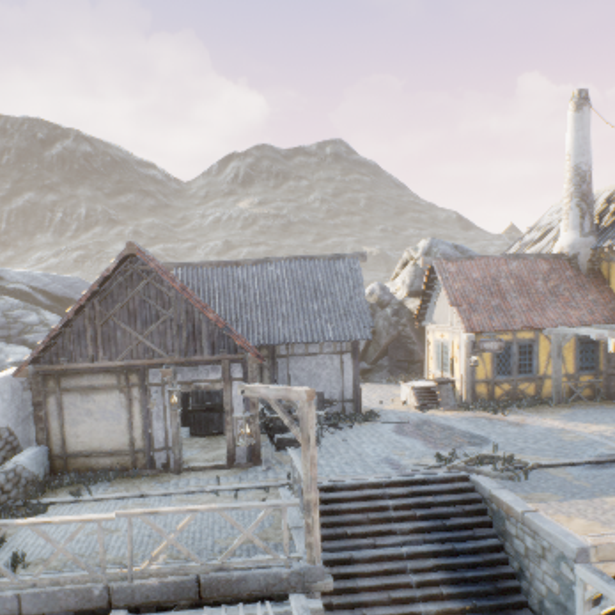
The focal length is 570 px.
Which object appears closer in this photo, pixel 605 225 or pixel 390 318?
pixel 605 225

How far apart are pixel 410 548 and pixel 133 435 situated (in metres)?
7.50

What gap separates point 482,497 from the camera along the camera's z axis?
1322 centimetres

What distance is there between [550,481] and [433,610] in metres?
4.33

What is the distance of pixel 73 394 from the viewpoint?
14235 mm

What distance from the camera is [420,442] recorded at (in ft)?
56.0

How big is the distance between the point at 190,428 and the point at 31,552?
8.87m

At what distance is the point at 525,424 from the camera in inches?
746

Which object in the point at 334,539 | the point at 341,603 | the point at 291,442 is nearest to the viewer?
the point at 341,603

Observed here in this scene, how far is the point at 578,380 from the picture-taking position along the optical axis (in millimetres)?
22617

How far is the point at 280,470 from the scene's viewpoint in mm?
14571

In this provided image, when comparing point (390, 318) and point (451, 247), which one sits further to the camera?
point (451, 247)

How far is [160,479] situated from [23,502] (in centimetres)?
330

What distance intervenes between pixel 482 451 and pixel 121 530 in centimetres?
954

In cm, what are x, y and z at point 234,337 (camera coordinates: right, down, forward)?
(-184, 81, 1398)

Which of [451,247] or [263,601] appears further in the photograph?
[451,247]

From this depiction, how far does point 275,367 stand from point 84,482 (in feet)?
27.5

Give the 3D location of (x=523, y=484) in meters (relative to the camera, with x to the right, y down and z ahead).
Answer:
(4.92, 4.13, 13.08)

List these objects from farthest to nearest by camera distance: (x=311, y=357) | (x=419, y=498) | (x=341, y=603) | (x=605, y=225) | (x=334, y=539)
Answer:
1. (x=605, y=225)
2. (x=311, y=357)
3. (x=419, y=498)
4. (x=334, y=539)
5. (x=341, y=603)

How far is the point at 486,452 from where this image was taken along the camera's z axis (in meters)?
15.0

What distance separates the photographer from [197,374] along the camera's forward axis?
48.4ft

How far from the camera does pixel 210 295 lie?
68.1 ft

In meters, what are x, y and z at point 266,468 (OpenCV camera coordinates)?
(-1.10, 4.29, 14.48)
